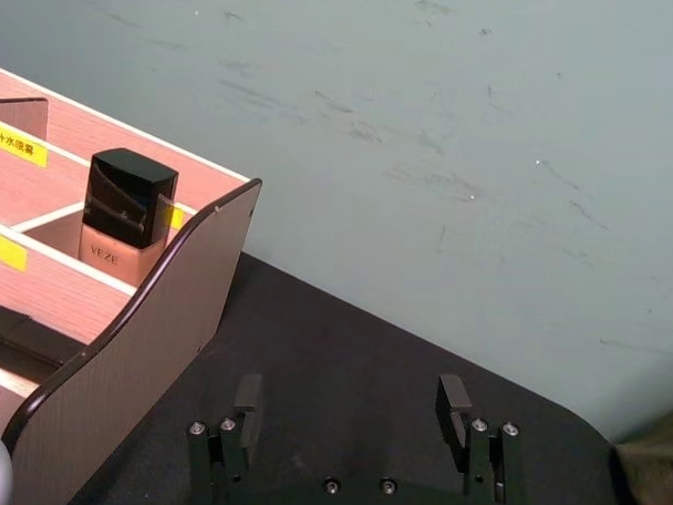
Q: Could you estimate how far the point at (275,291) is from the camera? No need to be exact. Say it as you would aloud.
A: forty-three centimetres
Q: How far does the camera sit from the point at (432,68)? No need to be exact. Say it as you would aloud.
A: thirty-eight centimetres
Q: Camera distance of the point at (614,381)? No need to be exact. Say it as you would aloud.
A: forty-four centimetres
Q: Camera-to-point at (231,362) range? No need to be exact. Say it as you would aloud.
A: thirty-three centimetres
